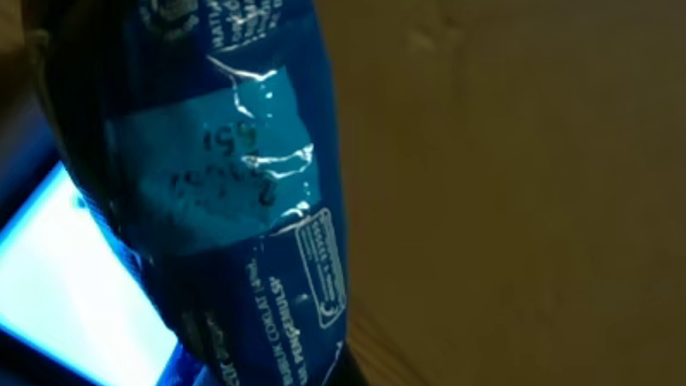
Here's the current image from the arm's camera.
**Question:** What is the distance between the camera and the point at (x=612, y=73)? No need to be exact.
**Answer:** 8in

**Question:** What's nearer the camera in this picture, the point at (x=612, y=37) or the point at (x=295, y=348)?
**Answer:** the point at (x=295, y=348)

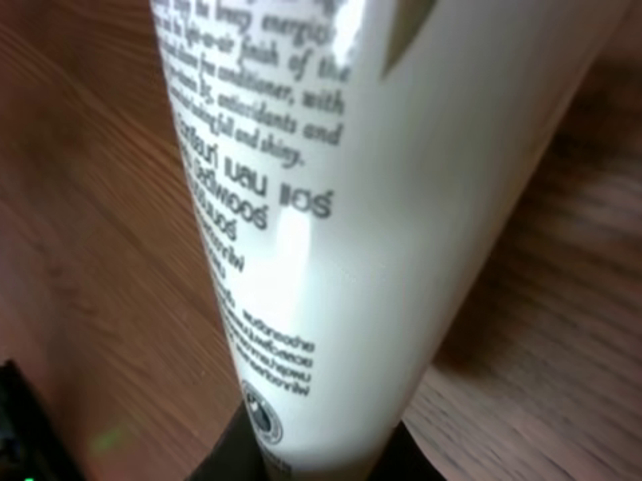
**Question:** What is the distance between the camera and the point at (x=526, y=291)? No need to be exact.
**Answer:** 6in

**Question:** What's nearer the camera in this picture, the point at (x=272, y=152) or the point at (x=598, y=413)?
**Answer:** the point at (x=272, y=152)

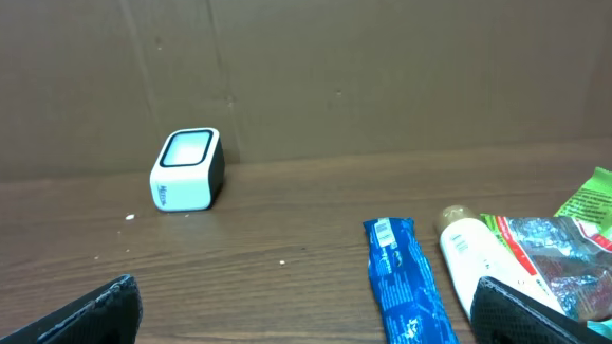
**Question:** What is the distance between the camera and the point at (x=513, y=159)? No need to be exact.
**Answer:** 22in

**Question:** What's nearer the camera in this picture, the point at (x=377, y=131) or the point at (x=155, y=255)?
**Answer:** the point at (x=155, y=255)

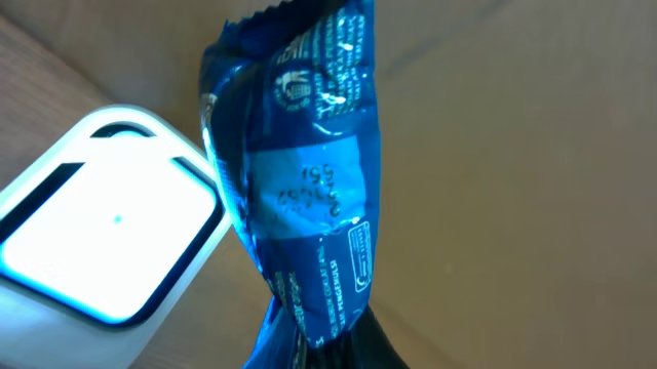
**Question:** What is the distance between the camera and the point at (x=184, y=77)? No need to be exact.
**Answer:** 9in

**Question:** What's nearer the camera in this picture, the point at (x=573, y=14) or the point at (x=366, y=218)?
**Answer:** the point at (x=366, y=218)

